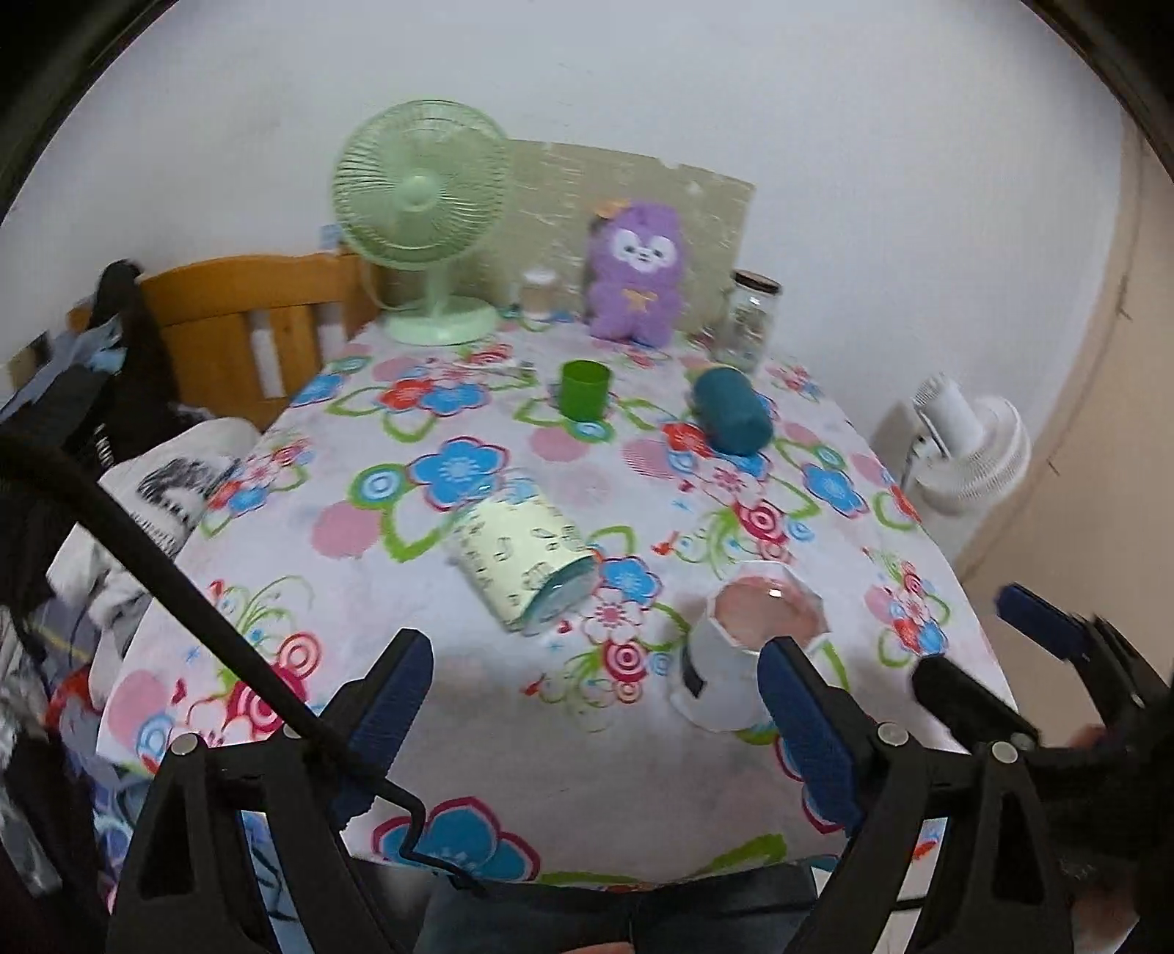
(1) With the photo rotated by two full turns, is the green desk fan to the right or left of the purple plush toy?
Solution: left
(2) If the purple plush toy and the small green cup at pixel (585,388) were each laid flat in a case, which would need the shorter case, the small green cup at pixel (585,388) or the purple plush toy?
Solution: the small green cup
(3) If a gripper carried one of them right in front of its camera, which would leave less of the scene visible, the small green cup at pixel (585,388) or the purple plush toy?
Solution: the purple plush toy
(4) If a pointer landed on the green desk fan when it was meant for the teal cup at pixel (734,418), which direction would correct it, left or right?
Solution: right
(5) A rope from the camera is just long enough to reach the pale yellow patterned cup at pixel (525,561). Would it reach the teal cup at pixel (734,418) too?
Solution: no
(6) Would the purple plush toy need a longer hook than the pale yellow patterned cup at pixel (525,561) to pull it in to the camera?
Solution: yes
